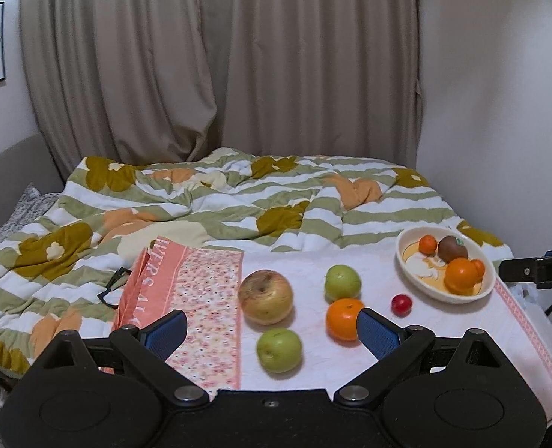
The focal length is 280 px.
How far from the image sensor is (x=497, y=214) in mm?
851

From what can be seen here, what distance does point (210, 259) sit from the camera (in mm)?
498

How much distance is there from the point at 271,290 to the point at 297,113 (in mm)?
1288

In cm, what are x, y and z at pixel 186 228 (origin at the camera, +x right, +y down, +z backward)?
(-27.2, 1.0, -83.0)

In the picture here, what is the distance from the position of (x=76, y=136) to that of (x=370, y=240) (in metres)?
1.559

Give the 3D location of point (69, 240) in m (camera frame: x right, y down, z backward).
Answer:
(-0.718, 0.040, -0.783)

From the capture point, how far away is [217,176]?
3.824 feet

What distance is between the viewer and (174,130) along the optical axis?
4.292 ft

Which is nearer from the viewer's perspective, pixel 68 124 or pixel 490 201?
pixel 490 201

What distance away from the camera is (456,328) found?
1.086 ft

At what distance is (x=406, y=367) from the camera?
6.9cm

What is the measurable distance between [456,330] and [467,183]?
3.178 feet

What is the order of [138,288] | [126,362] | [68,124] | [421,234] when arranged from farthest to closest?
[68,124], [421,234], [138,288], [126,362]

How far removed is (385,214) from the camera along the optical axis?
952 millimetres

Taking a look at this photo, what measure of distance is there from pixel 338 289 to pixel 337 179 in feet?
2.519

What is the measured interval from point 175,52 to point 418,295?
52.76 inches

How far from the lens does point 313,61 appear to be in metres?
1.245

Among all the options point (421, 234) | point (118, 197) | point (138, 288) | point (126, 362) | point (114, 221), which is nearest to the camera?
point (126, 362)

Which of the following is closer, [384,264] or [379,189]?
[384,264]

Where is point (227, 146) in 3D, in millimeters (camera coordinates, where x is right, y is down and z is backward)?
(-261, -420, -1466)

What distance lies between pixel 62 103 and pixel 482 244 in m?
1.939

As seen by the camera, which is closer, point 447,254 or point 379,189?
point 447,254

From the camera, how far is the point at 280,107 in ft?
4.579
